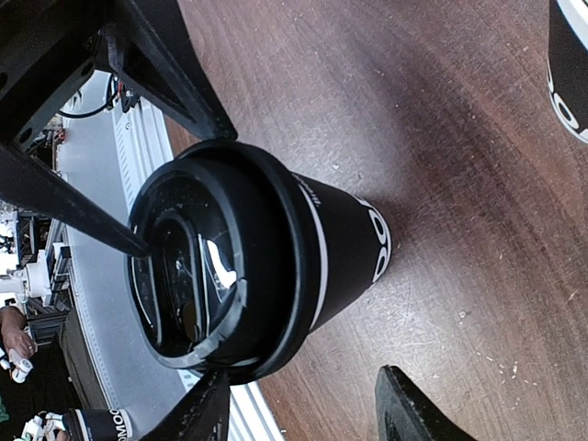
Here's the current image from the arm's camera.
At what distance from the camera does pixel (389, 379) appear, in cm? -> Around 8.4 cm.
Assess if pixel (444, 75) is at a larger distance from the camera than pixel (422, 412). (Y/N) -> Y.
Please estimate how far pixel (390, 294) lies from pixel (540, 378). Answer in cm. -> Around 11.1 cm.
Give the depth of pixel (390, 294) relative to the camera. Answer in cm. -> Around 18.2 cm.
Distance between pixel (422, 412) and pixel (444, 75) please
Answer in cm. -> Around 17.2 cm.
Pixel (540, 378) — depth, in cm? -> Around 12.4 cm.
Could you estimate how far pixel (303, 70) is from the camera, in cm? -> Around 21.6 cm.
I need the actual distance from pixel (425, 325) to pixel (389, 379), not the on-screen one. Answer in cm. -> Around 9.8 cm.
